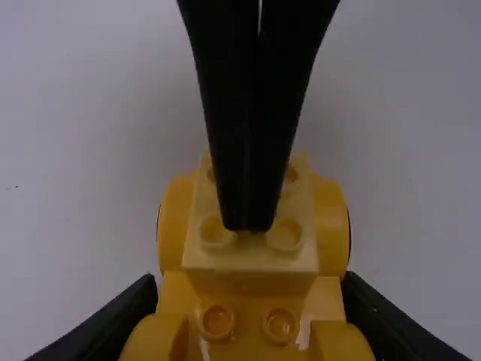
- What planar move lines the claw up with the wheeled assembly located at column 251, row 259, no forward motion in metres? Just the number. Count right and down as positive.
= +0.00, -0.03
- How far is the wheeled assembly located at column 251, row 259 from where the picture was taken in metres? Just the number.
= 0.07
